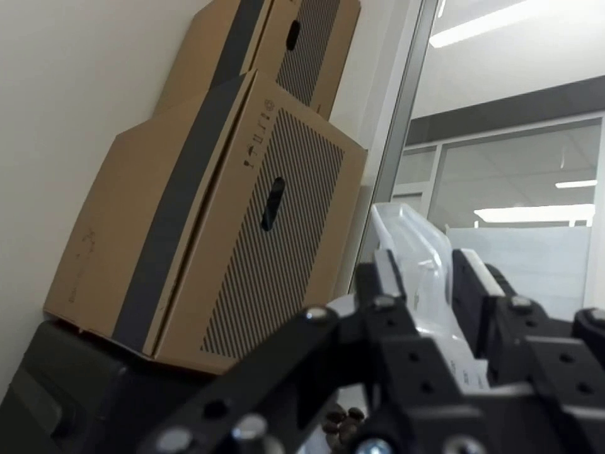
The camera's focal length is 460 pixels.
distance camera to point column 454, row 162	3.04 meters
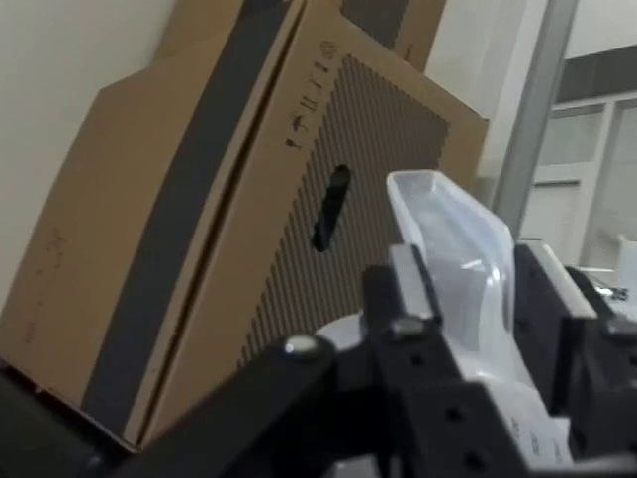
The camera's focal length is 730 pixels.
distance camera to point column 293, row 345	0.12 meters
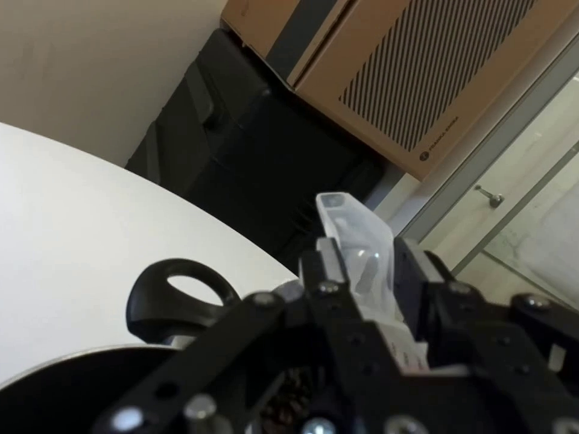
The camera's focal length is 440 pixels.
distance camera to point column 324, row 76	0.82 meters
